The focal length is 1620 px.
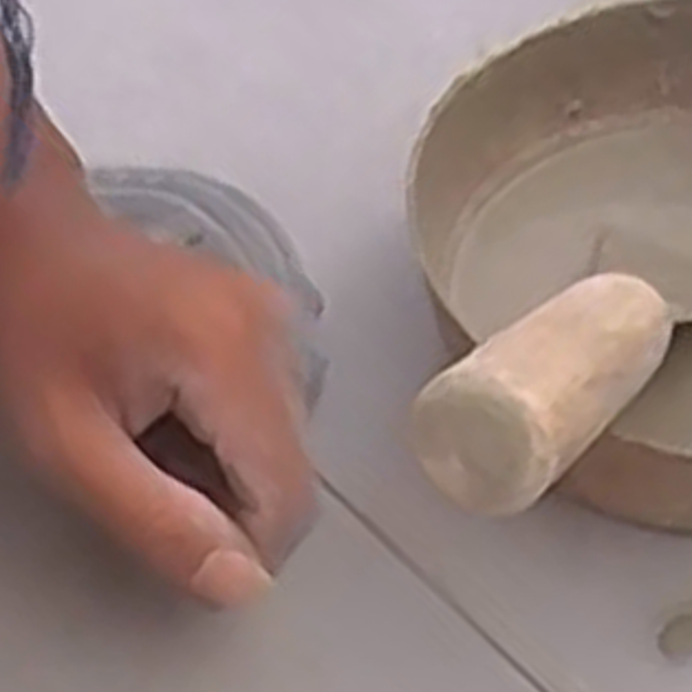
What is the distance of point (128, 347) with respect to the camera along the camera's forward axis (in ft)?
1.346

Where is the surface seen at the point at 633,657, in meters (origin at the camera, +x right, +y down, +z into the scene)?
(0.079, 0.085, 0.454)

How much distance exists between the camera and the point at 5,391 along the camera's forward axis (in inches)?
16.53

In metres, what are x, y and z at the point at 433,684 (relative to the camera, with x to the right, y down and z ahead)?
(0.024, 0.091, 0.450)

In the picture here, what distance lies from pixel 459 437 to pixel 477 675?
0.131m

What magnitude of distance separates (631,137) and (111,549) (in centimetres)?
22.5

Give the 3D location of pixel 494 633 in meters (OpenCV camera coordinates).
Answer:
(0.041, 0.079, 0.458)

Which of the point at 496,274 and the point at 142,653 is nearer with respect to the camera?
the point at 142,653

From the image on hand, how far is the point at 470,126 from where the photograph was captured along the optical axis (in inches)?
20.59

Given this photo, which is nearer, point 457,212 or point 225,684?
point 225,684

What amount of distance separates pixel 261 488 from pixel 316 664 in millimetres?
70

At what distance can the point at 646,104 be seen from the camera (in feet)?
1.809

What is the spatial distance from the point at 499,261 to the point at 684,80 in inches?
3.59

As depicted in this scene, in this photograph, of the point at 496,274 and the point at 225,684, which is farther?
the point at 496,274

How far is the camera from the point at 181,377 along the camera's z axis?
0.407 meters

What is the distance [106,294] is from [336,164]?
0.179m

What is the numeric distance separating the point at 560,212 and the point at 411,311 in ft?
0.197

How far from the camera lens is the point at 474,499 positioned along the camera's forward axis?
0.344 meters

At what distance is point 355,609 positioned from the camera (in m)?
0.464

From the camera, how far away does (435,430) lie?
344mm

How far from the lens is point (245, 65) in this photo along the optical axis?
60.8cm
